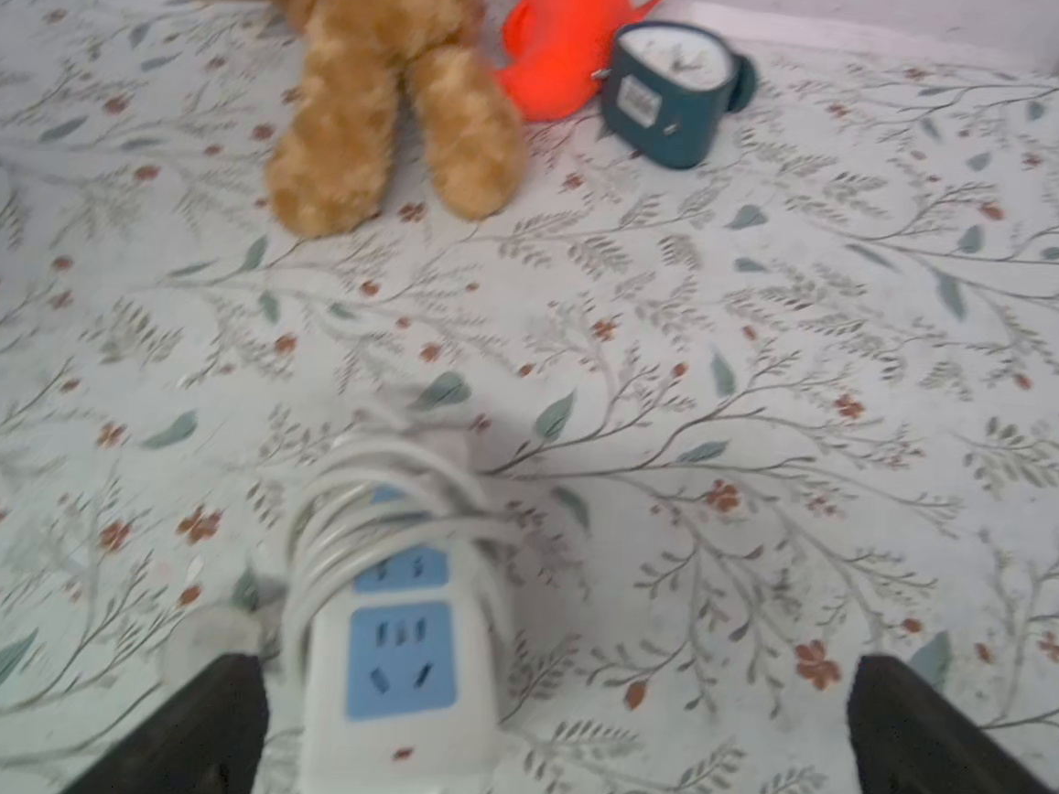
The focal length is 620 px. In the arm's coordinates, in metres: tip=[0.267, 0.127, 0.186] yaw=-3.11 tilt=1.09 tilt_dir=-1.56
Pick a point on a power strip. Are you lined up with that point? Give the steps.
Power strip: pixel (394, 663)
Going straight down, the gripper lands at: (549, 771)
Offset right in the picture ≈ -0.052 m
Offset up in the picture ≈ 0.024 m
Picture right, in the arm's axes = (cos(yaw), sin(yaw)) = (cos(-3.11), sin(-3.11)) = (-1.000, -0.032)
Picture up, in the arm's axes = (-sin(yaw), cos(yaw)) = (0.032, -1.000)
Move = offset right * picture right + offset up * picture up = -0.052 * (-1.000, -0.032) + 0.024 * (0.032, -1.000) = (0.053, -0.022) m
Target = tip + move = (0.267, 0.127) + (0.053, -0.022) = (0.320, 0.105) m
Length of the move = sqrt(0.053^2 + (-0.022)^2) = 0.057 m
Lined up (within 0.02 m)? 0.057 >= 0.02, so no
